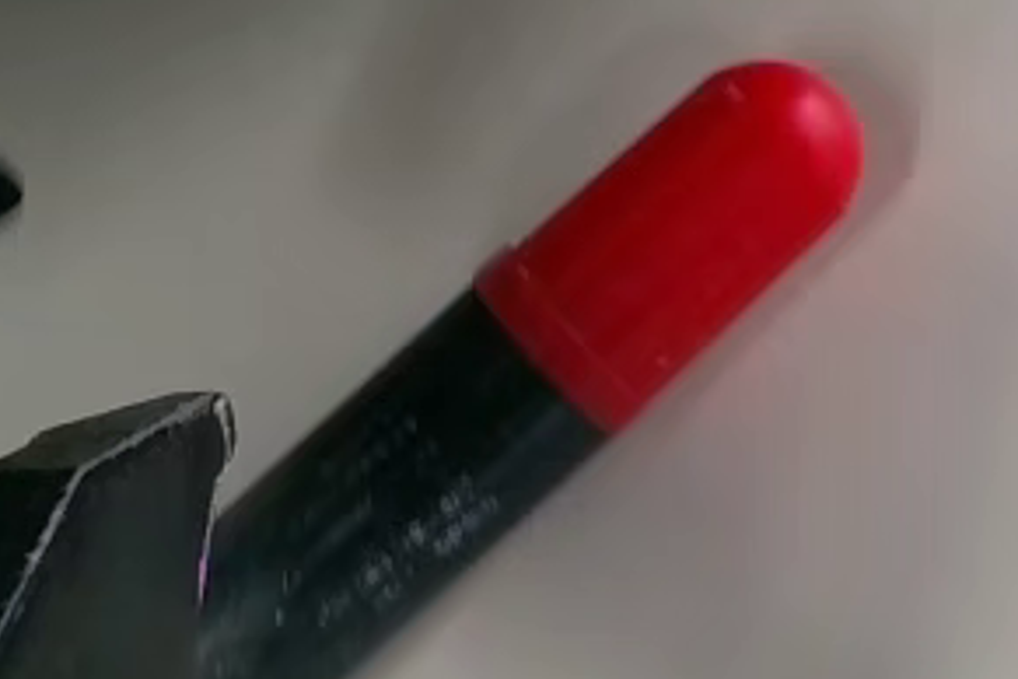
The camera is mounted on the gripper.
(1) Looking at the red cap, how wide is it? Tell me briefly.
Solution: The red cap has a width of 1.6 cm.
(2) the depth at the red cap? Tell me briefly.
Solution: From the viewpoint of this photo, the red cap is 11.5 cm away.
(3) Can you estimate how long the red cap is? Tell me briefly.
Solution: The length of the red cap is about 3.4 cm.
